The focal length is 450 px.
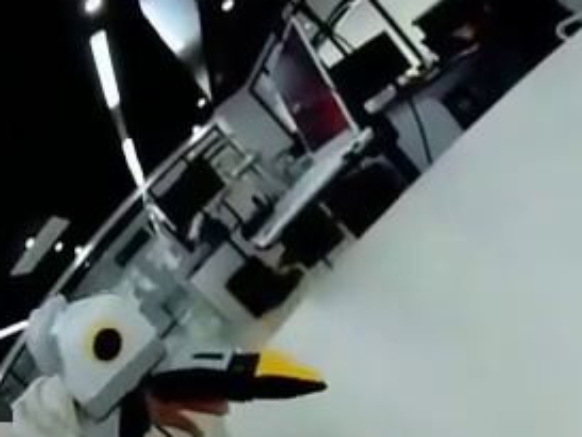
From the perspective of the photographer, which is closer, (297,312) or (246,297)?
(297,312)

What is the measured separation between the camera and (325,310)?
55.5 centimetres

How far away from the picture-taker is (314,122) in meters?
0.87

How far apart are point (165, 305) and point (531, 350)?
4.73 meters

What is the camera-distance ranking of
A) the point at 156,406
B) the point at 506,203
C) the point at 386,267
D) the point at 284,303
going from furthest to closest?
the point at 284,303, the point at 386,267, the point at 506,203, the point at 156,406

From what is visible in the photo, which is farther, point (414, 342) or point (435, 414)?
point (414, 342)

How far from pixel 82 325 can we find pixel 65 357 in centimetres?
2.4

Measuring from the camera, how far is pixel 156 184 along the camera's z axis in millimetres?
4834

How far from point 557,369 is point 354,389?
18.7cm

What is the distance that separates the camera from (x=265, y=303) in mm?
3255

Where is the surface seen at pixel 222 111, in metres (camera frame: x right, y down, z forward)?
(-0.781, -1.142, 4.782)

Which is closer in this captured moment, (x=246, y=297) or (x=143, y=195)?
(x=246, y=297)

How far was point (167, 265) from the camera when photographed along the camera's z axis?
4.69 meters

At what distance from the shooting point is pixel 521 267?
12.06 inches

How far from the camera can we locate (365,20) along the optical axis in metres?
3.70

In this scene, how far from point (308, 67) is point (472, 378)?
2.029 ft

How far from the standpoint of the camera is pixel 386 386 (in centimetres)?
32.0

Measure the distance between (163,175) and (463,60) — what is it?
12.116 feet

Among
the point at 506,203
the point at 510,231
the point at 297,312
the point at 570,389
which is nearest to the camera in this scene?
the point at 570,389

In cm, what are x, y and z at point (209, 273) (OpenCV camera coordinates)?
(-60.6, 38.5, 328.7)

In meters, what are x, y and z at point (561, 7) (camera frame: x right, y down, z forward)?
(1.207, -1.108, 1.757)

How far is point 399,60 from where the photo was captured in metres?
2.53

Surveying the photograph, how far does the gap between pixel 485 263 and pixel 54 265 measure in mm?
5190
